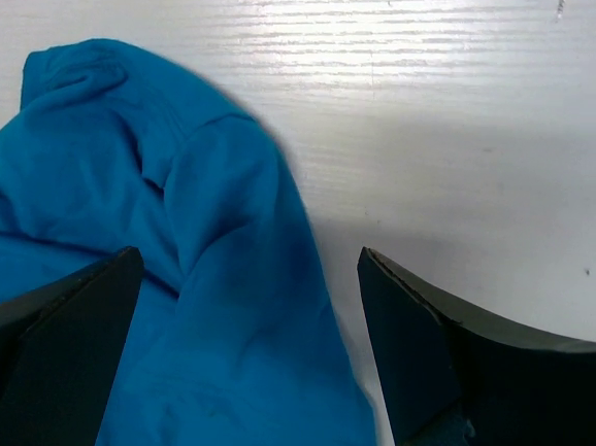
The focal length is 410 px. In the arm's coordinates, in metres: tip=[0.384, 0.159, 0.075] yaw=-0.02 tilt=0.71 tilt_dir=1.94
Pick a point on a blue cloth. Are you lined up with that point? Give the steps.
Blue cloth: pixel (123, 150)
Spot straight below the gripper: (286, 222)
Offset right in the picture ≈ -0.087 m
Offset up in the picture ≈ 0.033 m
Picture right, in the arm's axes = (cos(yaw), sin(yaw)) = (cos(-0.02), sin(-0.02)) = (1.000, -0.020)
Picture up, in the arm's axes = (-sin(yaw), cos(yaw)) = (0.020, 1.000)
Move = offset right × picture right + offset up × picture up = -0.087 × (1.000, -0.020) + 0.033 × (0.020, 1.000) = (-0.086, 0.035) m
Goal = tip + move = (0.384, 0.159) + (-0.086, 0.035) = (0.298, 0.194) m
Length of the move = √((-0.086)² + 0.035²) = 0.093 m
Lined up (within 0.02 m)? 0.093 ≥ 0.02, so no
